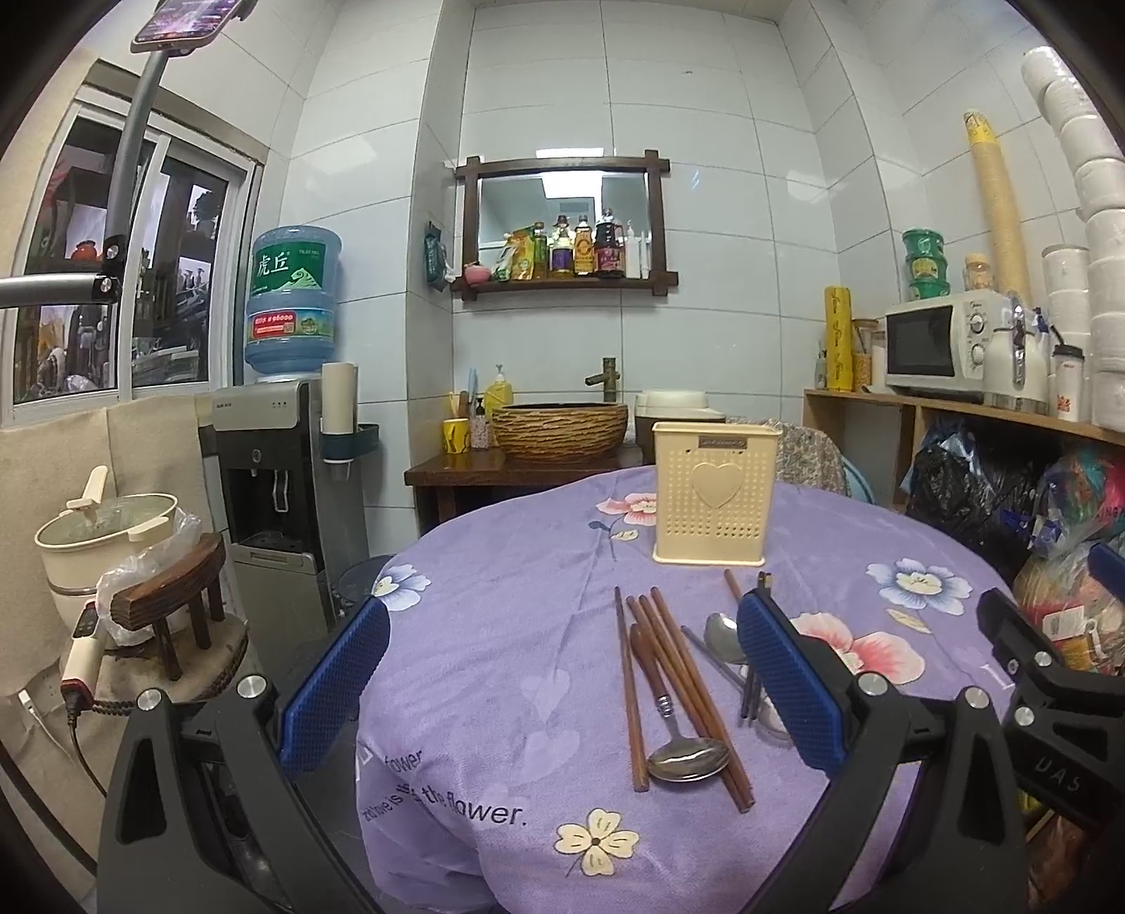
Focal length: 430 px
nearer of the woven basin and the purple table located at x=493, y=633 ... The purple table
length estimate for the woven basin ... 34.3 cm
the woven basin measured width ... 14.3 cm
